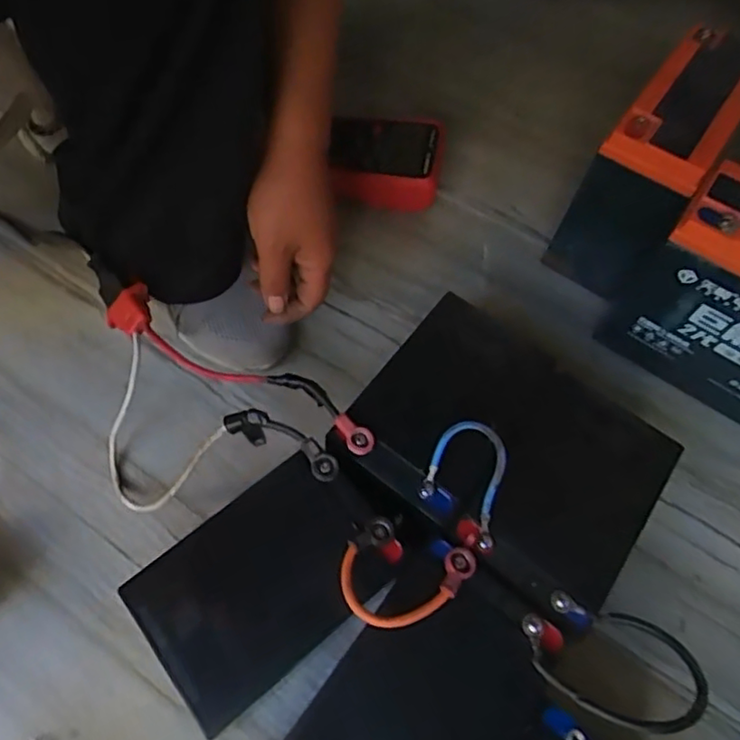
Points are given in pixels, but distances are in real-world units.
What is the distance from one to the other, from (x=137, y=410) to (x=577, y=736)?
1.248 ft

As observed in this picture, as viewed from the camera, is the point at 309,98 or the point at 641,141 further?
the point at 641,141

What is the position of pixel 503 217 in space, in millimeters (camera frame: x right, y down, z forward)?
(141, -162, 661)

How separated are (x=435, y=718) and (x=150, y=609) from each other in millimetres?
171

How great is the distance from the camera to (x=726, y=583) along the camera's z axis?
0.507 meters

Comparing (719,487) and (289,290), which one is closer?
(289,290)

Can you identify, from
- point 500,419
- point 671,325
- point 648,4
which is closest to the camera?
point 500,419

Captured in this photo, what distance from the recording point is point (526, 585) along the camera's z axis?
39.4 centimetres

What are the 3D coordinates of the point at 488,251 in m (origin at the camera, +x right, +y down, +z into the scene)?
(0.120, -0.121, 0.633)

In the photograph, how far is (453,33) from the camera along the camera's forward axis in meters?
0.930

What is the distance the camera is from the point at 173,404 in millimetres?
520

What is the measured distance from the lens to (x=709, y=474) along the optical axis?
0.544 metres

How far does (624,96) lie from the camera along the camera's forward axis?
72.7 cm

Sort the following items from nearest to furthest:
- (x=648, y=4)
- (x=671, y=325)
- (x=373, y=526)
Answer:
(x=373, y=526)
(x=671, y=325)
(x=648, y=4)

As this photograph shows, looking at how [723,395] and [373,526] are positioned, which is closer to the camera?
[373,526]

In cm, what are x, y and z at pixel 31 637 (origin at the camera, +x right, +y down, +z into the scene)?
(-23.9, 18.8, 44.3)

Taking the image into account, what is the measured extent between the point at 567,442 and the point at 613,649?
0.176 m

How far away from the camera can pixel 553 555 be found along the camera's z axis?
402 mm

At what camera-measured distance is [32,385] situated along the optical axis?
1.737 feet

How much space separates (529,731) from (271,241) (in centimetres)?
33.0

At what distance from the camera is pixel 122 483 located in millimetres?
492

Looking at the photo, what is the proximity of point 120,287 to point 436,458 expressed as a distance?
0.275 m

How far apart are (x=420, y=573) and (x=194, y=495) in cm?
19.8
